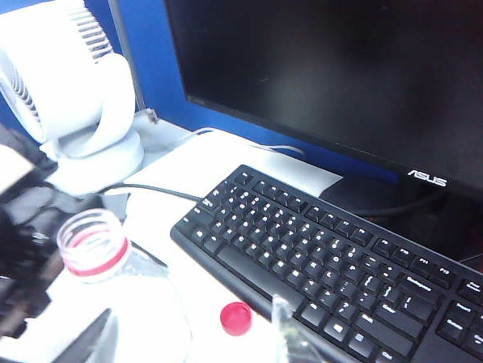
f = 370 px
- range to the red cap from gripper tips: 300 millimetres
